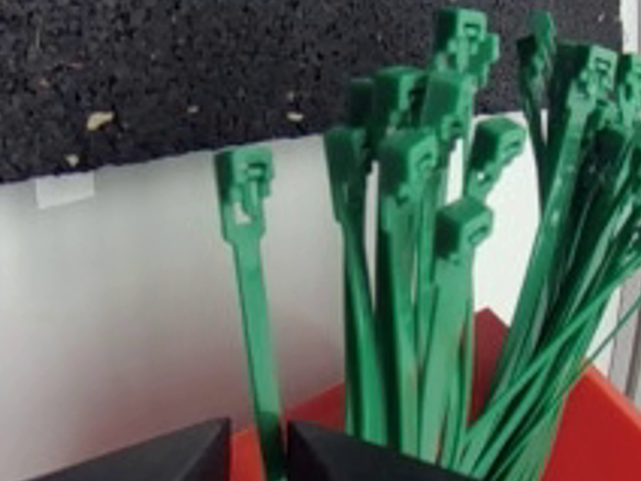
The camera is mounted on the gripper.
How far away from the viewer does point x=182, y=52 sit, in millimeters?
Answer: approx. 149 millimeters
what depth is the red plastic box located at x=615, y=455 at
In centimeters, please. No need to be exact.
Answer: approx. 18 centimeters
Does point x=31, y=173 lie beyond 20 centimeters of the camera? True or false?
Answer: false
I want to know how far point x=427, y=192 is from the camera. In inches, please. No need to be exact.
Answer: approx. 5 inches
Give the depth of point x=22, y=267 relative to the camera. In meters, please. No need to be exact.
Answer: approx. 0.14 meters
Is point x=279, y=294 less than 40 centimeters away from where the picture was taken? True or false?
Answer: true
